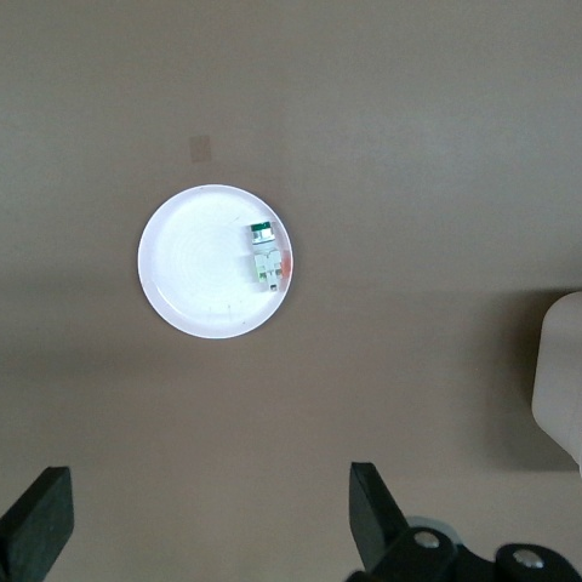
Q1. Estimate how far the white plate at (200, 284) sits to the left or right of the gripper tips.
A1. 0.044 metres left, approximately.

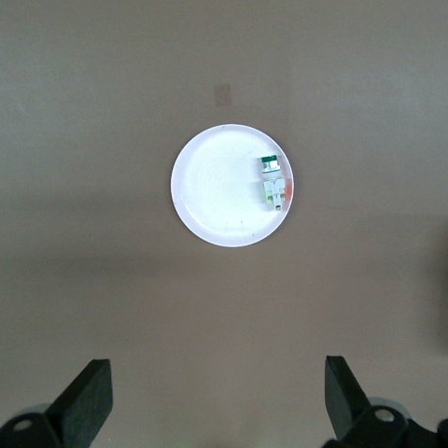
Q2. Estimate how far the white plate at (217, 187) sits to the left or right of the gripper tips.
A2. 0.032 metres left, approximately.

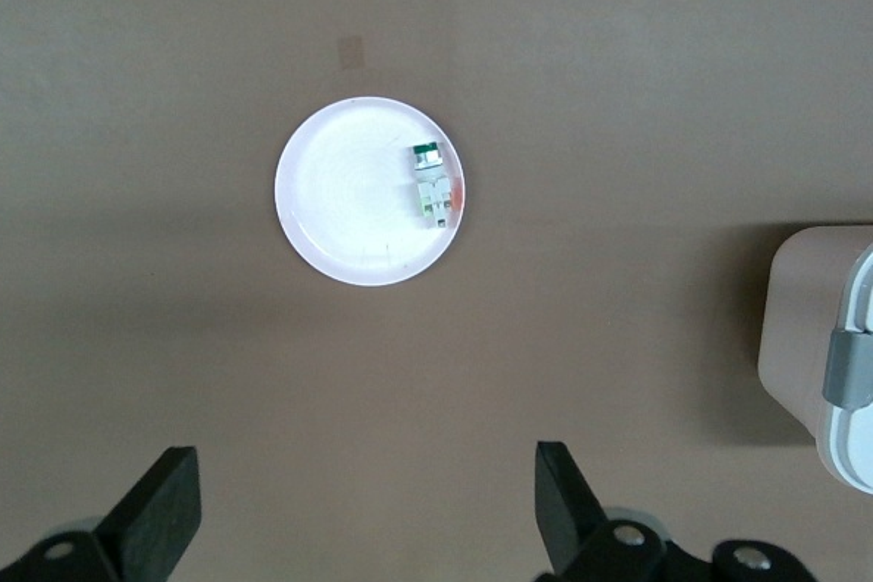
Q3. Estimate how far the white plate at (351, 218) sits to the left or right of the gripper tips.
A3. 0.046 metres left, approximately.

